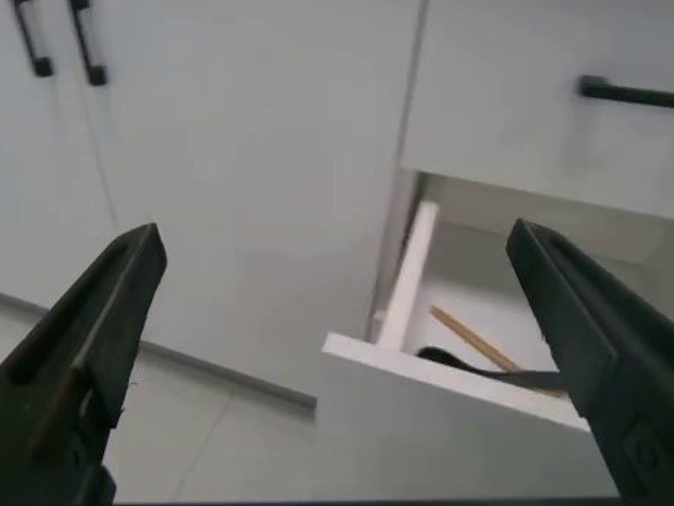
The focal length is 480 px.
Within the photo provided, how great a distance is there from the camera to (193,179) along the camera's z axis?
57.7 centimetres

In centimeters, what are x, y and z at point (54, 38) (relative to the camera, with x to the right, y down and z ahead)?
(-31.8, -24.1, 51.1)

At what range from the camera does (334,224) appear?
0.56 m

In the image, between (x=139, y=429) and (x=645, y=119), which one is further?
(x=139, y=429)

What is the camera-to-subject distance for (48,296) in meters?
0.83

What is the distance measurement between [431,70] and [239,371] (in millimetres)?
585

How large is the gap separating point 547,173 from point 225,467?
637 mm

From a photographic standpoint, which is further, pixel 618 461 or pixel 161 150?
pixel 161 150

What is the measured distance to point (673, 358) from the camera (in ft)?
0.29

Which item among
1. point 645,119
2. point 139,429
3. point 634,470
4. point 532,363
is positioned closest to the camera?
point 634,470

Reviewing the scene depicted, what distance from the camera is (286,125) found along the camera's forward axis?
500 mm

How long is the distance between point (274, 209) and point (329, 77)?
0.17 meters

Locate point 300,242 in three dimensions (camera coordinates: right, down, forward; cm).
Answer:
(-4.6, -1.2, 59.1)

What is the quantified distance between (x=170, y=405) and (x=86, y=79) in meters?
0.56

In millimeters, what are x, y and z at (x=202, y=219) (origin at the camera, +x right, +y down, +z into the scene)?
(-178, -43, 613)

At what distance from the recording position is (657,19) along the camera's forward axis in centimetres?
37.1

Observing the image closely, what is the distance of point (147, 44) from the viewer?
48.7 cm

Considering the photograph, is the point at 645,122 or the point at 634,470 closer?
the point at 634,470

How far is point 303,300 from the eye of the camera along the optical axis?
65.2 centimetres

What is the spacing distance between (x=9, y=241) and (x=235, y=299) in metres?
0.42

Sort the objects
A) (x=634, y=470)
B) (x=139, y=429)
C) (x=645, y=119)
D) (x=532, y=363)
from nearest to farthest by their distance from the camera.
(x=634, y=470), (x=645, y=119), (x=532, y=363), (x=139, y=429)

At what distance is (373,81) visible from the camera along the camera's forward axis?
1.480 ft

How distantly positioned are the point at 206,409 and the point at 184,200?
1.339 ft
